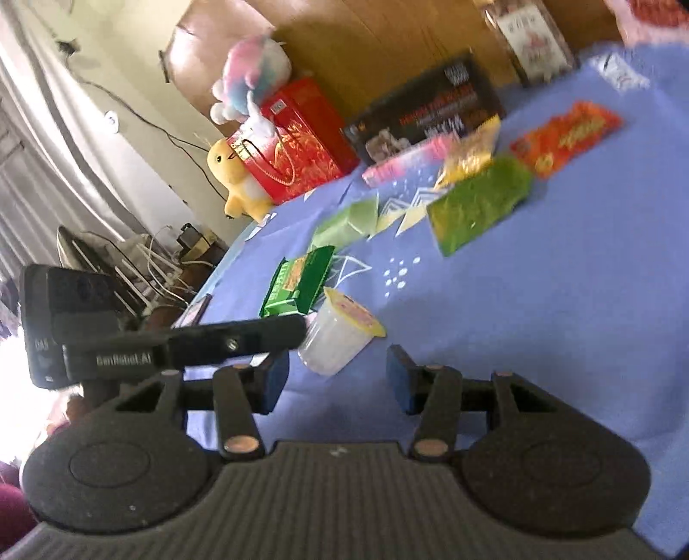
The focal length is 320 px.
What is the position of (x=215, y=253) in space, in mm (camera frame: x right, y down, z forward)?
(-351, -63, 891)

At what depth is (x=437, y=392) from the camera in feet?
0.262

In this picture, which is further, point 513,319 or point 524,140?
point 524,140

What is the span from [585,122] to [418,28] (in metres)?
0.379

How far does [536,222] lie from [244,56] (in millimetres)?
538

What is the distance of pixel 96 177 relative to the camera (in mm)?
932

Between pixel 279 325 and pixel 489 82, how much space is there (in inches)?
13.42

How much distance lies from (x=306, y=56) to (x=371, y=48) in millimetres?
137

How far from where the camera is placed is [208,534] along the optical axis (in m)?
0.031

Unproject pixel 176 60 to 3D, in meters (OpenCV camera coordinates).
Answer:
(-0.414, -0.560, 0.620)

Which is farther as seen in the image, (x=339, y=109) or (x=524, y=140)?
(x=339, y=109)

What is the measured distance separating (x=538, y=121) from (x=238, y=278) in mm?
491

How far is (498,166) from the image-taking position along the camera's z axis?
8.54 inches

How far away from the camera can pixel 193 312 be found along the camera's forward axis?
1.834 ft

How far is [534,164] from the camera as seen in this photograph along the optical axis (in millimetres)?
200

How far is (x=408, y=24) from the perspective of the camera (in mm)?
406

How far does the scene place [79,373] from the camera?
0.121 metres

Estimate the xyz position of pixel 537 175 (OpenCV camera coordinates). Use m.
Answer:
(0.147, -0.072, 0.191)

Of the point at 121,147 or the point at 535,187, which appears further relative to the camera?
the point at 121,147

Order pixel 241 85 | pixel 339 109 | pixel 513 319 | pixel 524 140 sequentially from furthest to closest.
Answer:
pixel 339 109 → pixel 241 85 → pixel 524 140 → pixel 513 319

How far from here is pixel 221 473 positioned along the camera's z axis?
0.146ft

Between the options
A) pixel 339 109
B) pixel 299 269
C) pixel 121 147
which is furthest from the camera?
pixel 121 147

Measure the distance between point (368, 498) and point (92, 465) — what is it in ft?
0.160
